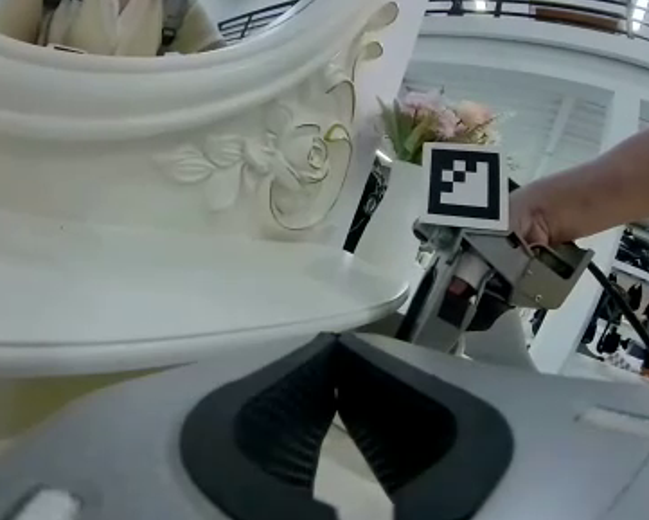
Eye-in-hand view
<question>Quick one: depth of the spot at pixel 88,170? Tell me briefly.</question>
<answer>0.131 m, roughly.</answer>
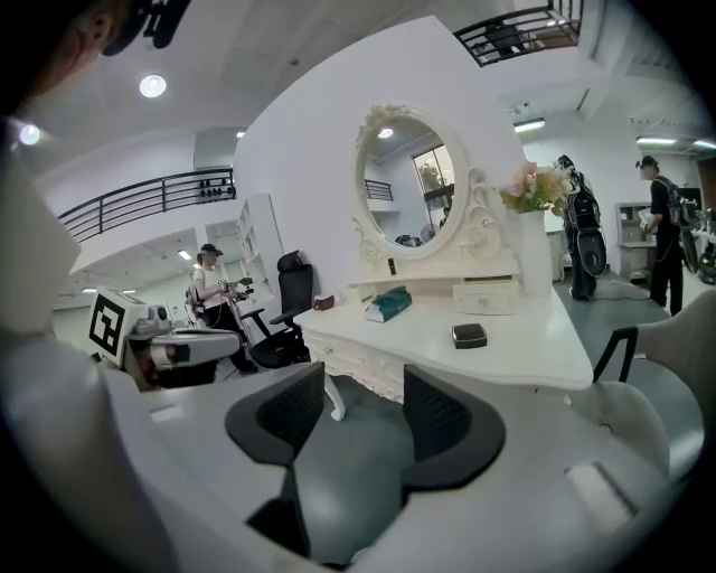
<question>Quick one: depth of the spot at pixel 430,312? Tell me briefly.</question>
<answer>0.492 m, roughly.</answer>
